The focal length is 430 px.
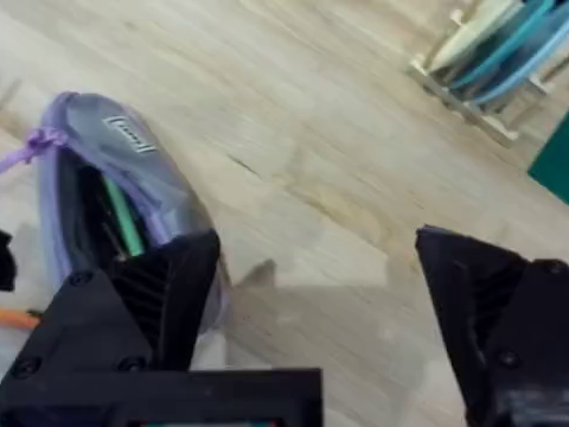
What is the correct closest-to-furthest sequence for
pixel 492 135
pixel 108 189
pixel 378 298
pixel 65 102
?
pixel 65 102, pixel 108 189, pixel 378 298, pixel 492 135

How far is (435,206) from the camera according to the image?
1.326ft

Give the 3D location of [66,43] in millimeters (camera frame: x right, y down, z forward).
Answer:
(-205, -161, 423)

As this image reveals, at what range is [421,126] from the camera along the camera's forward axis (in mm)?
419

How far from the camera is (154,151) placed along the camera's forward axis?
1.173ft

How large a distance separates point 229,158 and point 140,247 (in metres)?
0.116

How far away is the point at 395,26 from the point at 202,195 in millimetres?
260

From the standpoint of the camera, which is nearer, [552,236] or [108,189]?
[108,189]

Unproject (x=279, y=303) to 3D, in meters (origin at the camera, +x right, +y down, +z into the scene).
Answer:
(-0.004, 0.079, 0.385)

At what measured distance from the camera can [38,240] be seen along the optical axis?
0.389 m

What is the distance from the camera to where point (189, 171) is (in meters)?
0.404

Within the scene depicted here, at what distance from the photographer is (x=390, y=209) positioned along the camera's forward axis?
1.320 ft

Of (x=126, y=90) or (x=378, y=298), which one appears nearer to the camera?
(x=378, y=298)

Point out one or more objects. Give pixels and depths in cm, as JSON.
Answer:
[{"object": "bag", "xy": [133, 178], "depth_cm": 30.7}]

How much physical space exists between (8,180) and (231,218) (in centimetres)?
19.7

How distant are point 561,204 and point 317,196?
9.50 inches

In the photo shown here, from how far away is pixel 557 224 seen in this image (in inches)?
15.91

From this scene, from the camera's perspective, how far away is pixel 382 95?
423 mm
